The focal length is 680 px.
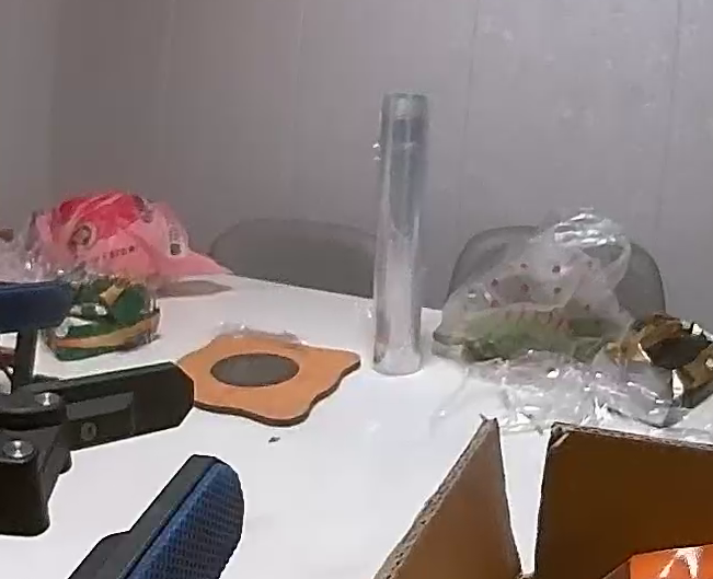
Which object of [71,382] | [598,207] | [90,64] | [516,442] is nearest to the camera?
[71,382]

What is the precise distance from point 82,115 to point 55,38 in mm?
262

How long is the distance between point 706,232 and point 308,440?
90.7cm

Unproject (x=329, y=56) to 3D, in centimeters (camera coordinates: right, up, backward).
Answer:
(-7.3, 49.2, -138.2)

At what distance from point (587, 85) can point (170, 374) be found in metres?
1.160

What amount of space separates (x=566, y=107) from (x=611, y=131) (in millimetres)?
97

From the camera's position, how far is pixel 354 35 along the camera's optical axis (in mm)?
1345

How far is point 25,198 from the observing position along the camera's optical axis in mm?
1777

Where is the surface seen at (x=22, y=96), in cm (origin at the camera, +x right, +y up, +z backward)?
(-96.9, 51.6, -168.2)

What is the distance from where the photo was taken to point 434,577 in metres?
0.167

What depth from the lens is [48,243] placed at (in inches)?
36.79

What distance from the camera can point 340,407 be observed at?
651mm

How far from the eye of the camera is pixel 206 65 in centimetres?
152.3

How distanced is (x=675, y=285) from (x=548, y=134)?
0.380 metres

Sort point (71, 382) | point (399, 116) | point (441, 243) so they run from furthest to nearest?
point (441, 243)
point (399, 116)
point (71, 382)

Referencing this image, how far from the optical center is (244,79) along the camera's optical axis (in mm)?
1484

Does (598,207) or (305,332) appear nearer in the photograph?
(305,332)

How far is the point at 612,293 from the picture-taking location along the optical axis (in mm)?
685

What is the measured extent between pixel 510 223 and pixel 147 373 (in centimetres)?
117.6

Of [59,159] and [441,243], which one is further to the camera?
[59,159]

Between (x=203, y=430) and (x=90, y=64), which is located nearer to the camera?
(x=203, y=430)

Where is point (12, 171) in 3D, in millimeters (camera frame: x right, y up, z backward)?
(-990, 315, -1709)

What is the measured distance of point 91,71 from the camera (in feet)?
5.575
